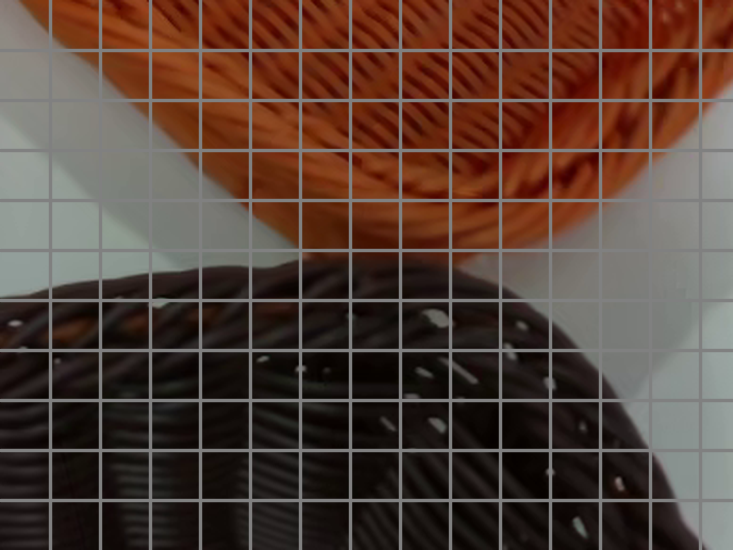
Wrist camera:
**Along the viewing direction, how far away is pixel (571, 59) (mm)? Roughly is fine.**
333 millimetres

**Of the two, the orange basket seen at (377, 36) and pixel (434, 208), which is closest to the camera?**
pixel (434, 208)

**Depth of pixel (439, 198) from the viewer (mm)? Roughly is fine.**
206 millimetres

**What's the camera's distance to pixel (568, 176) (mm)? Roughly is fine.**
213 millimetres

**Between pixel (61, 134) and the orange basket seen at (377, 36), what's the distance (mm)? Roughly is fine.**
91 millimetres

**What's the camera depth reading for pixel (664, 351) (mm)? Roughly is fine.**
306 millimetres

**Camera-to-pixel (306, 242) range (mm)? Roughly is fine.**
281 millimetres

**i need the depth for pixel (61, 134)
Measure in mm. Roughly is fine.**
299 millimetres

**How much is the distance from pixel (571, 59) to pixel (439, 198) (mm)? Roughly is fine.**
143 millimetres

